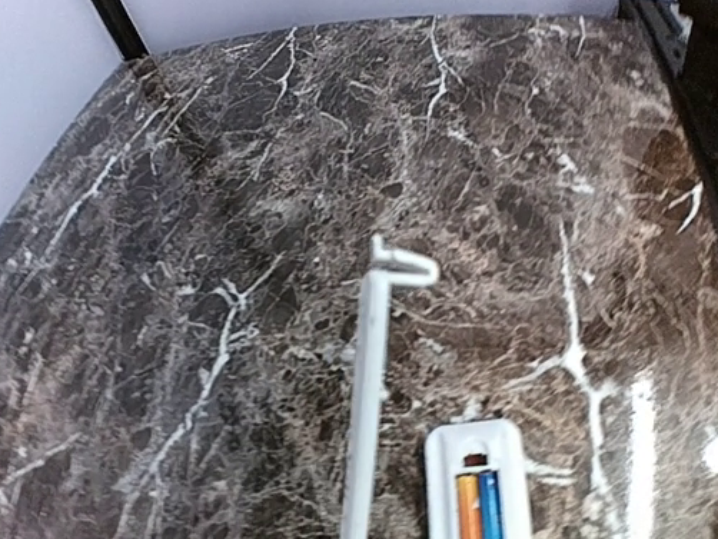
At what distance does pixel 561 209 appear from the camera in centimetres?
32.1

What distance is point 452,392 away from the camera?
10.41 inches

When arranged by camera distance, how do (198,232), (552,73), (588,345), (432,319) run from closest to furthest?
(588,345), (432,319), (198,232), (552,73)

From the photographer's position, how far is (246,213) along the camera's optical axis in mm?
379

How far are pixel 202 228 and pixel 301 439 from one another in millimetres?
199

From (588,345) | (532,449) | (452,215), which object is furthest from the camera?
(452,215)

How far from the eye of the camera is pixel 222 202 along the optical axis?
15.50 inches

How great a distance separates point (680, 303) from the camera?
0.262 m

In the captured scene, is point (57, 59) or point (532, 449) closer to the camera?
point (532, 449)

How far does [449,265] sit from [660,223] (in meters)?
0.155

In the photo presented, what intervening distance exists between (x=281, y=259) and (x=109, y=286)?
153mm

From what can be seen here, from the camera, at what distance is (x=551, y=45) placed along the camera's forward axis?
441 mm

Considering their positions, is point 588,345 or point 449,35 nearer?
point 588,345

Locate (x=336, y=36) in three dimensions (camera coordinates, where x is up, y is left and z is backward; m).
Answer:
(0.270, 0.023, -0.524)

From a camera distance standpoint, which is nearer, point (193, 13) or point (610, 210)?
point (610, 210)

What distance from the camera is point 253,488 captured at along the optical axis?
9.93 inches

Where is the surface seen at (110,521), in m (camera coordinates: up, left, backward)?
(-0.157, 0.155, -0.251)

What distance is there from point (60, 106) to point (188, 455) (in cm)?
56.3

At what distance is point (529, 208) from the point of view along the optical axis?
327 mm

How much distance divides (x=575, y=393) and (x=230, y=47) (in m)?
0.554

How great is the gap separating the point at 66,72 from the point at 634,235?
2.363ft

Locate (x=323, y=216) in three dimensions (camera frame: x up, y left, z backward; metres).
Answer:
(0.039, 0.026, -0.361)

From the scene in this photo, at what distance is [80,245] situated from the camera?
0.408 m
